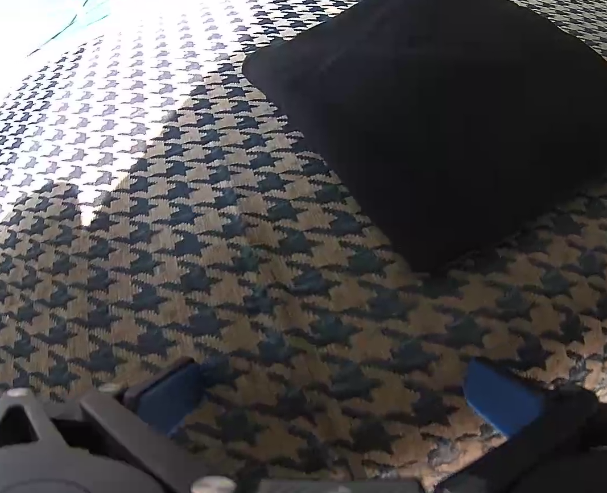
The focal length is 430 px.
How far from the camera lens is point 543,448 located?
0.199ft

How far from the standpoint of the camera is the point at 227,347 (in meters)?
0.158

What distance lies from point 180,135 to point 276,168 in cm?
8.4

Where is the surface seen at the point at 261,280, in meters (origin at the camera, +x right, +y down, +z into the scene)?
(-0.017, 0.014, 0.174)

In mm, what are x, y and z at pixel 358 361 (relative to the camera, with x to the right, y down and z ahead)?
(20, 42, 149)

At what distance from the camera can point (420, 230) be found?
166mm

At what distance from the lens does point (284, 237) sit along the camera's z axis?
0.187 metres

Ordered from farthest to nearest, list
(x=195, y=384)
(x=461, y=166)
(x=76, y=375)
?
(x=461, y=166)
(x=76, y=375)
(x=195, y=384)

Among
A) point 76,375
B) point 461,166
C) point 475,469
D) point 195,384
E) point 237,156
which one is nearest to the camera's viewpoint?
point 475,469

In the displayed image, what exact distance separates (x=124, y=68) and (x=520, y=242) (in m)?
0.348

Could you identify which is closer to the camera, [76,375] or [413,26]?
[76,375]

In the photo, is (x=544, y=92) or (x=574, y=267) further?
(x=544, y=92)

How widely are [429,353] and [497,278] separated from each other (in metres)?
0.044

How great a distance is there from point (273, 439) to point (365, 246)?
8.6 centimetres

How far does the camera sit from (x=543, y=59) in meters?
0.206

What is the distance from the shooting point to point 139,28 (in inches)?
15.74

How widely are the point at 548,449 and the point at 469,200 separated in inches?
4.99

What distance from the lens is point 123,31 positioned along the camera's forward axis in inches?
15.95

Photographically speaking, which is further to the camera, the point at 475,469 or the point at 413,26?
the point at 413,26

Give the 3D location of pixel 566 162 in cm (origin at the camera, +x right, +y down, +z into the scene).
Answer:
(12.4, -4.2, 17.2)

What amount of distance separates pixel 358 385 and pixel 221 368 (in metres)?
0.051

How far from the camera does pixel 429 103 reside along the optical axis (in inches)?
8.03

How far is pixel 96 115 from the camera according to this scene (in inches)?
11.74
